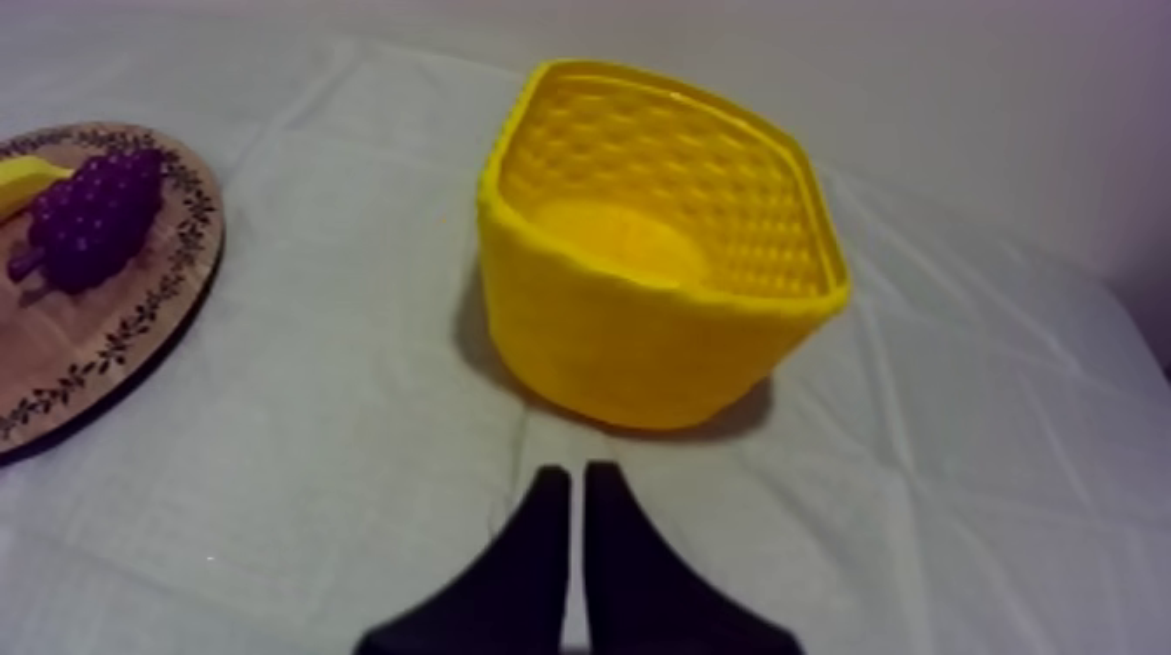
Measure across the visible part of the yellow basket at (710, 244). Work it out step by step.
Physical span ≈ 15.8 cm
Edge pixels: (481, 181), (814, 329)
Span in the image = sqrt((814 - 481)^2 + (329 - 181)^2) = 364 px
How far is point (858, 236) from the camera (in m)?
0.559
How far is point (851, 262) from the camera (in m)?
0.523
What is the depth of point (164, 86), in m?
0.459
